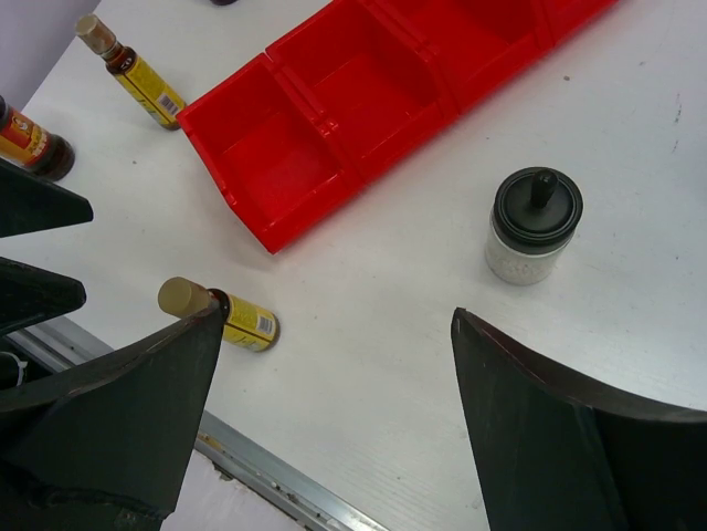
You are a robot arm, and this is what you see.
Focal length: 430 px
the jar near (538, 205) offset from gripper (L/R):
Right 13.7 centimeters.
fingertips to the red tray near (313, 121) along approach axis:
29.7 centimeters.
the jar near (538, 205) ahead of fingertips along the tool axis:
15.0 centimeters.
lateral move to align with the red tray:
Left 3.5 centimeters.
